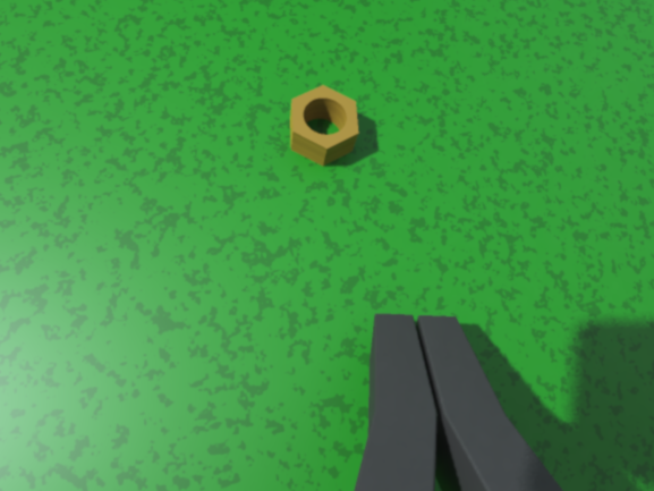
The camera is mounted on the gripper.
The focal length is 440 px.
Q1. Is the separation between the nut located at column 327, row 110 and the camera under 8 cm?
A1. Nope

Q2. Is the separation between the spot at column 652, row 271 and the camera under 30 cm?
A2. Yep

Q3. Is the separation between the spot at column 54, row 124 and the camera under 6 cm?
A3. Nope

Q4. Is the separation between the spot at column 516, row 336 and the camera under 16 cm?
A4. Yep

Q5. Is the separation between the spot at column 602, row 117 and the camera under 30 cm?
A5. Yep

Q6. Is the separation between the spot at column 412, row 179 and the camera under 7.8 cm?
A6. Nope

